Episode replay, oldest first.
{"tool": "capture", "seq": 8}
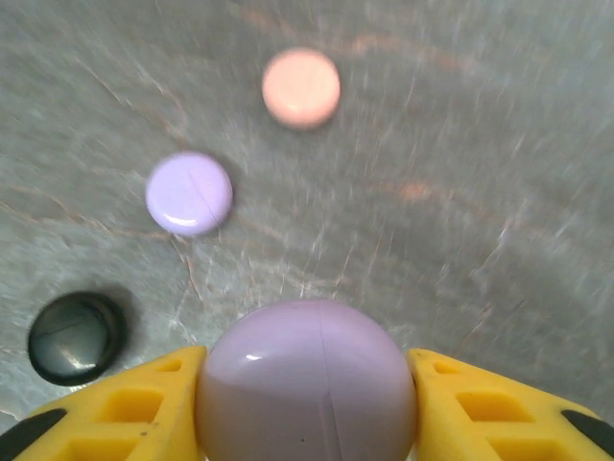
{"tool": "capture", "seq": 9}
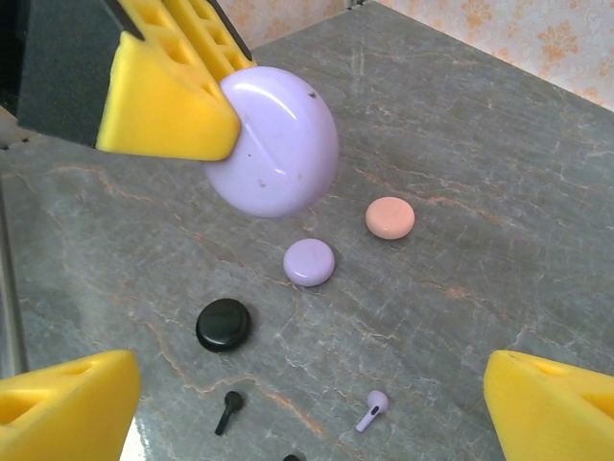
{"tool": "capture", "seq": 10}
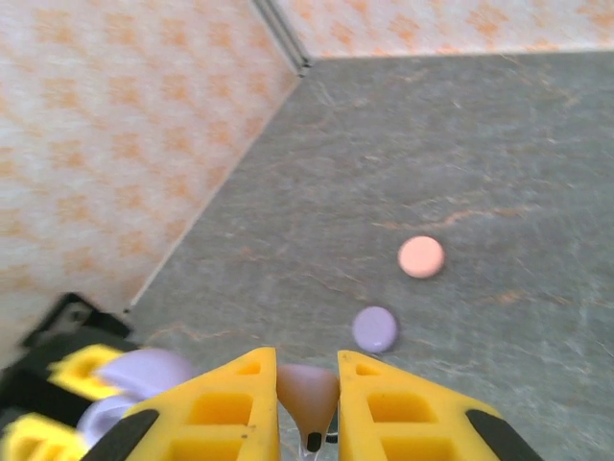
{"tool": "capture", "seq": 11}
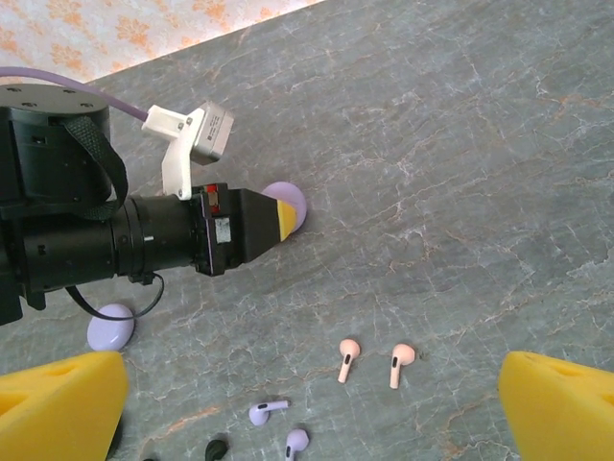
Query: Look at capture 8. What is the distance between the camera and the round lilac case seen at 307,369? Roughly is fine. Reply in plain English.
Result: Looks like 7 centimeters.
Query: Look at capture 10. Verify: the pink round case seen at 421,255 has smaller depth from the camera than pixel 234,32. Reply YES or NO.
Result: YES
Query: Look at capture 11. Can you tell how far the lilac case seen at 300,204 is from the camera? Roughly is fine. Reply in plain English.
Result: The camera is 36 centimeters from the lilac case seen at 300,204.
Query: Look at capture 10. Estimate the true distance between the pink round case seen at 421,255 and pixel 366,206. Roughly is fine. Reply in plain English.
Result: 13 centimeters
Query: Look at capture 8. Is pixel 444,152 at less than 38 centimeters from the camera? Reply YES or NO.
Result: YES
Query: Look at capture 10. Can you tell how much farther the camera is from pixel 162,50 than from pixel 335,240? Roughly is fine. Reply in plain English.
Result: It's 16 centimeters farther away.
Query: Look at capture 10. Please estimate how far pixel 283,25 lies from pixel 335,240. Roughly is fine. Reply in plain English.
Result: Best guess: 54 centimeters.
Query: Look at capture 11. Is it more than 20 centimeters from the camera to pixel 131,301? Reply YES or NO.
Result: YES
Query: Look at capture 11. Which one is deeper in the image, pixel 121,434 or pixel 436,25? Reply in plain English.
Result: Probably pixel 436,25.
